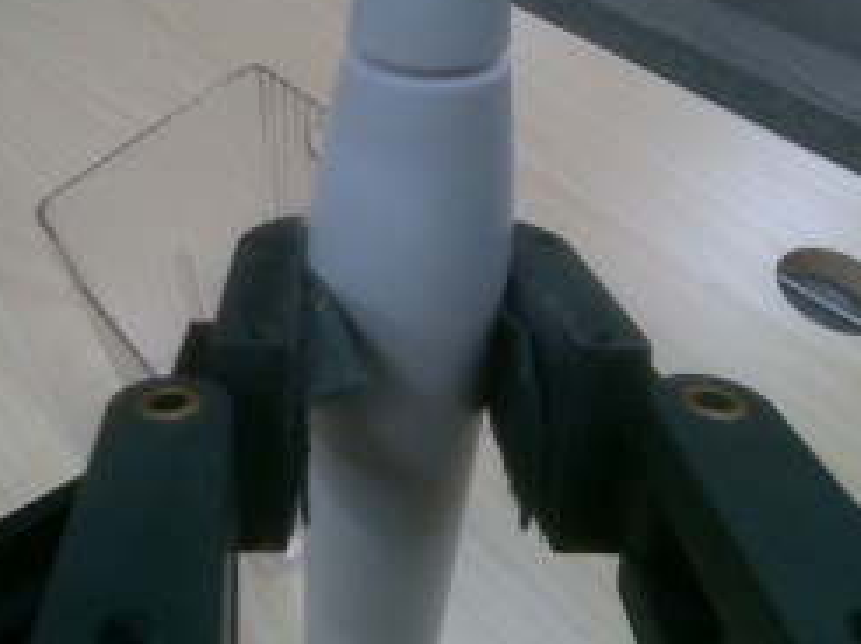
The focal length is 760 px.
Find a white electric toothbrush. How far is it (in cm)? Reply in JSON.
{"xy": [411, 215], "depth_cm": 8.3}
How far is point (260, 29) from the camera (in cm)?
48.1
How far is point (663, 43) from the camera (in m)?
1.573
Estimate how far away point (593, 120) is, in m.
0.421
